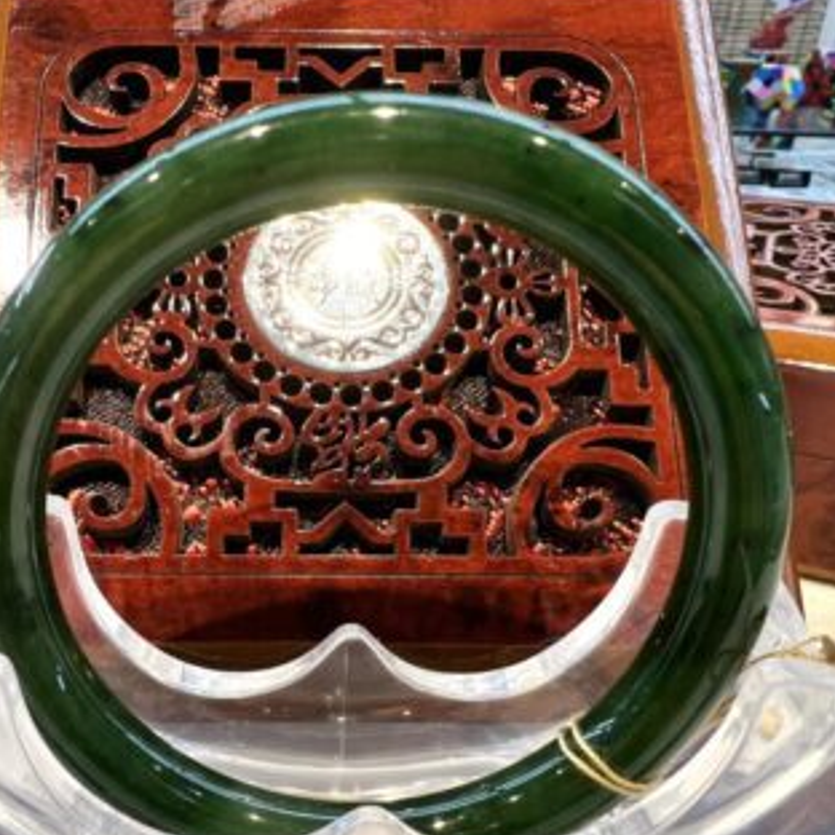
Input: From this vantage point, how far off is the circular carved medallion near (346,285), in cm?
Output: Roughly 24.1 cm.
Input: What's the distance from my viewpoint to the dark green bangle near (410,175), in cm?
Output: Its depth is about 17.8 cm.
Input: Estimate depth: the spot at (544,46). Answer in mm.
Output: About 249 mm.
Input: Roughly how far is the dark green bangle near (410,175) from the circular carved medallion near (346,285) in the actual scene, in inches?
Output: Estimated: 2.5 in.
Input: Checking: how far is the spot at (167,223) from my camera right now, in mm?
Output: Estimated at 177 mm.
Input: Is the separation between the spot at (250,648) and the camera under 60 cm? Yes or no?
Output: yes
